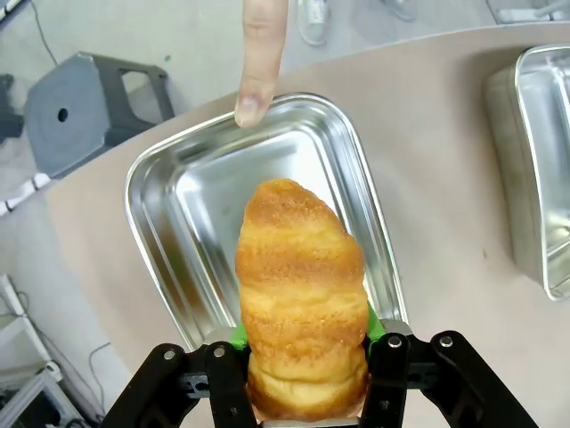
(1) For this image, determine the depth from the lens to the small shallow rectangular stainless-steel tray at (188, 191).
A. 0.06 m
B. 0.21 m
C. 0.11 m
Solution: B
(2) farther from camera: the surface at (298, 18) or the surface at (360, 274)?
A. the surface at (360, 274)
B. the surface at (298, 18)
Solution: B
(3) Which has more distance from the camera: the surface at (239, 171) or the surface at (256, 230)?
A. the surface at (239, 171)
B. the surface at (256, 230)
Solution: A
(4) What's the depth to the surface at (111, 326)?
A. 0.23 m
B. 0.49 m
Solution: A
